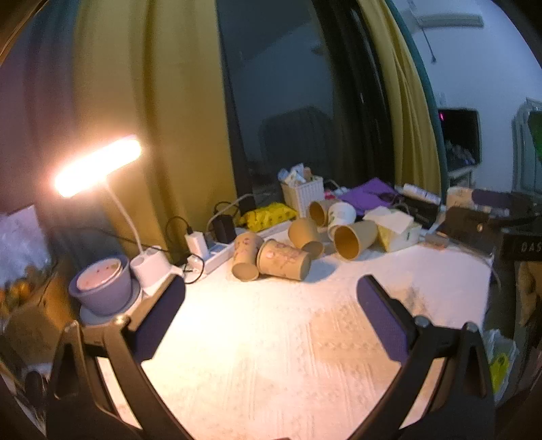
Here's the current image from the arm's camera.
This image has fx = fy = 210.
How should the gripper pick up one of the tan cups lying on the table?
Gently, gripping its sides without crushing it.
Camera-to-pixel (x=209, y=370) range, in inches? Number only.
8.5
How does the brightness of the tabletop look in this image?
The tabletop is very bright and looks washed out in places.
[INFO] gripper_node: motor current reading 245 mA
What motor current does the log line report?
245 mA
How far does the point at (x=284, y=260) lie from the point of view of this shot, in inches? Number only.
14.2
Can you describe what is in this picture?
A gripper's dark fingers reach over a pale table with several tan cups, a lit lamp and assorted items near the back, with curtains and a dark window behind.
